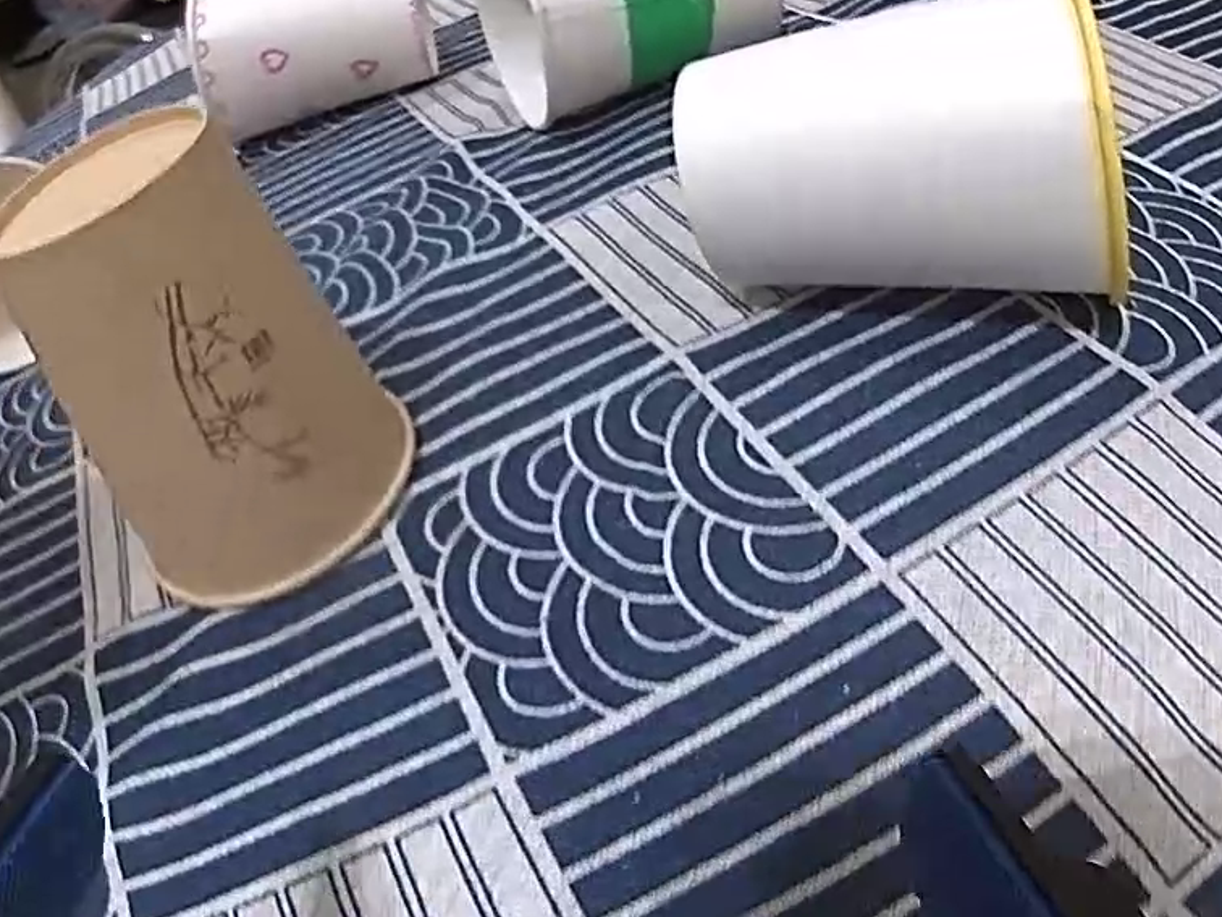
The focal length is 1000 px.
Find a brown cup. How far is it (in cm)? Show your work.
Pixel: (235, 424)
Endpoints: (75, 431), (317, 293)
Apparent span = √((317 - 75)² + (431 - 293)²) = 279 px
True span ≈ 5.4 cm
Depth = focal length × true span / apparent span = 1000 × 5.4 / 279 = 19.4 cm
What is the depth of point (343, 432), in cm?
19.7
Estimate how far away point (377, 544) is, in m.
0.206
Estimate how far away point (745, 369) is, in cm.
20.8
